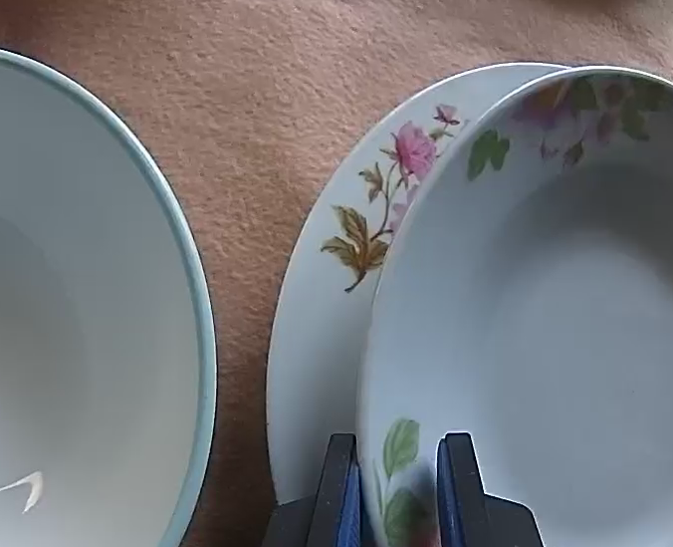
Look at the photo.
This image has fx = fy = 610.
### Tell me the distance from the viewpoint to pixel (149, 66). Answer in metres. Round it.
Around 0.16 m

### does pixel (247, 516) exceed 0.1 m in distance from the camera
Yes

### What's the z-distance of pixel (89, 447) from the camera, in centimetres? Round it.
Around 10 cm

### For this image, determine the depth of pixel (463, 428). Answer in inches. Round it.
Around 6 in

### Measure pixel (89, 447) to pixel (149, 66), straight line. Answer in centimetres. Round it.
Around 11 cm

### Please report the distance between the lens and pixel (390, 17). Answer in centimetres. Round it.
Around 19 cm

